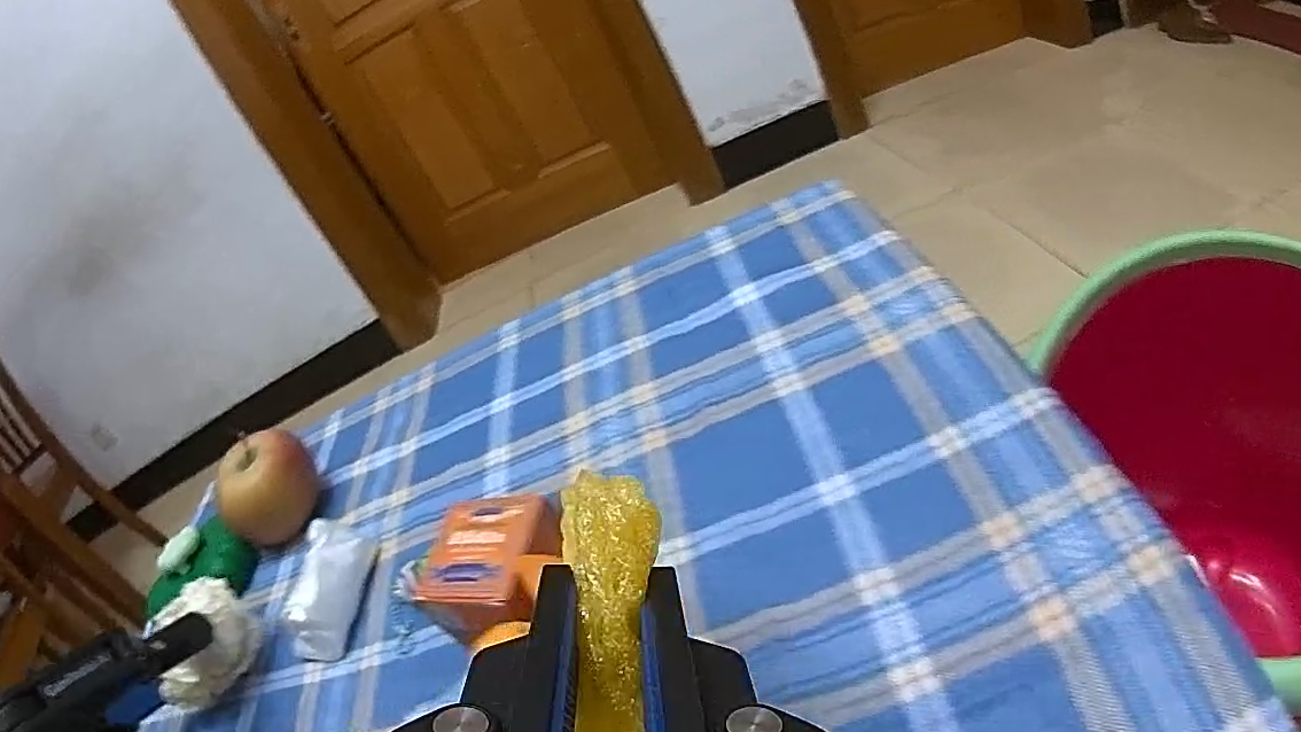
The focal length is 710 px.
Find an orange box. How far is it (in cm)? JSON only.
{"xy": [473, 589], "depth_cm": 24.0}
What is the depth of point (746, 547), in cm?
25.8
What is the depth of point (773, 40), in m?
1.598
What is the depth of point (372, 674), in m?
0.291
